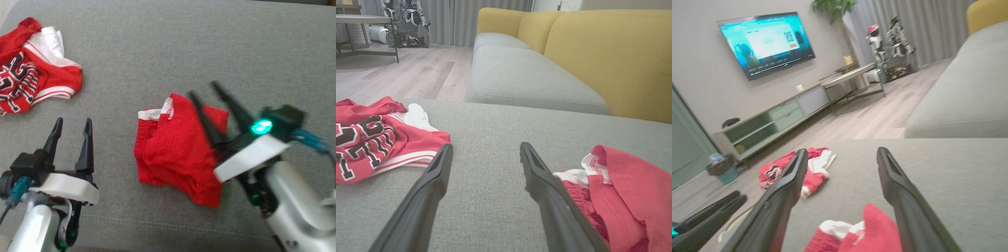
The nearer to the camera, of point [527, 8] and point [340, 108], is point [340, 108].
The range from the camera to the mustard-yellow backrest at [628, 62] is 70.5 centimetres.
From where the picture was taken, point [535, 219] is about 19.8 centimetres away.
